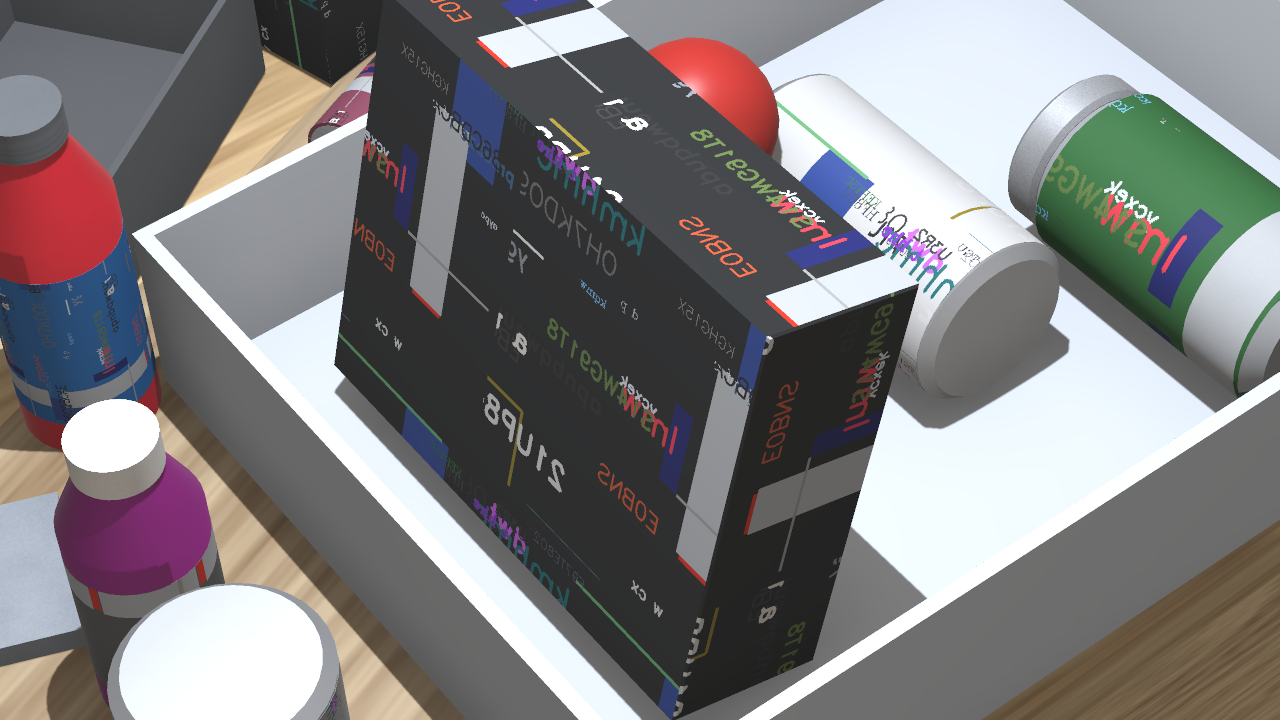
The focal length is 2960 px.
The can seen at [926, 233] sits 1.03 m from the camera.
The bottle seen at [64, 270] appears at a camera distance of 1.00 m.
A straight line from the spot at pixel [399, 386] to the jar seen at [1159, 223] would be 0.27 m long.
